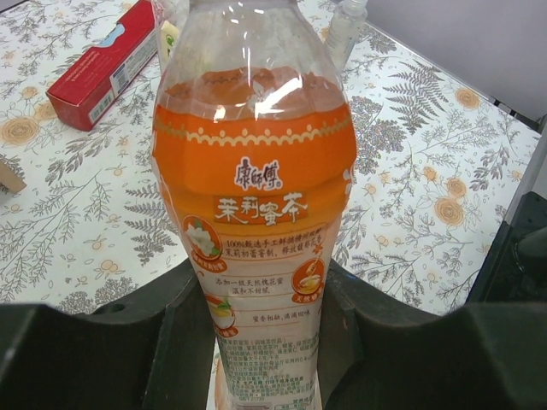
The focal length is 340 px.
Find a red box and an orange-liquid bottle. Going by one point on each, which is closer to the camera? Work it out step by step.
Red box: at (80, 97), depth ≈ 36.1 cm
Orange-liquid bottle: at (253, 155), depth ≈ 6.9 cm
Comparison: 6.9 < 36.1
Answer: orange-liquid bottle
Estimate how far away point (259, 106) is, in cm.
6.9
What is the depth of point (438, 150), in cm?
46.7
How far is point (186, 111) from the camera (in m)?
0.07
